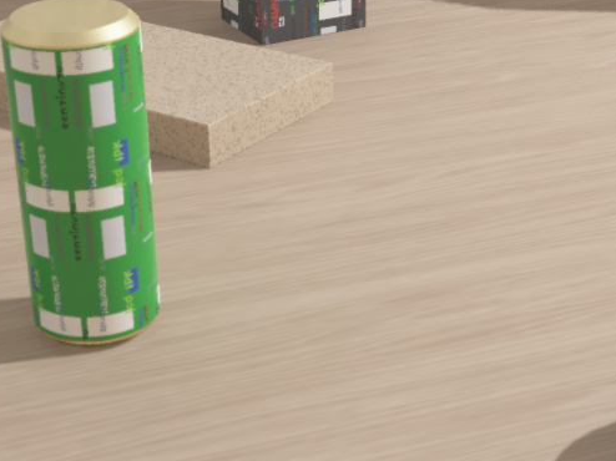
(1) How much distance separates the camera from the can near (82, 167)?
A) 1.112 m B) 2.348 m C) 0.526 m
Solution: C
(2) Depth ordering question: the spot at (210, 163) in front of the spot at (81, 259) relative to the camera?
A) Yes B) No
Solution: B
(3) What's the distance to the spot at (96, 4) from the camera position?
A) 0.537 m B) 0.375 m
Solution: A
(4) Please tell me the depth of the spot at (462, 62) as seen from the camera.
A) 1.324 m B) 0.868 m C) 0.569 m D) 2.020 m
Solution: B
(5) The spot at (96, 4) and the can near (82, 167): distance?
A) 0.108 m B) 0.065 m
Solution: B
